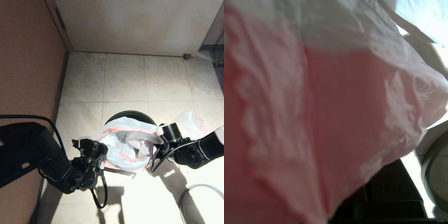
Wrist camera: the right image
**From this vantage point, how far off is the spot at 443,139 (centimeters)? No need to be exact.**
Its depth is about 38 centimeters.

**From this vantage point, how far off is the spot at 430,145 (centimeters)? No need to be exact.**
Its depth is about 40 centimeters.

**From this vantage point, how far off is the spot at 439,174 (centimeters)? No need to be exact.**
Its depth is about 42 centimeters.

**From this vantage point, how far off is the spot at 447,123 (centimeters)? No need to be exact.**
Its depth is about 37 centimeters.

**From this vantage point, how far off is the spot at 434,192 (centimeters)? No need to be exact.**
Its depth is about 45 centimeters.

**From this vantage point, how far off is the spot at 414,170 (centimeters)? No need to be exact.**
Its depth is about 43 centimeters.

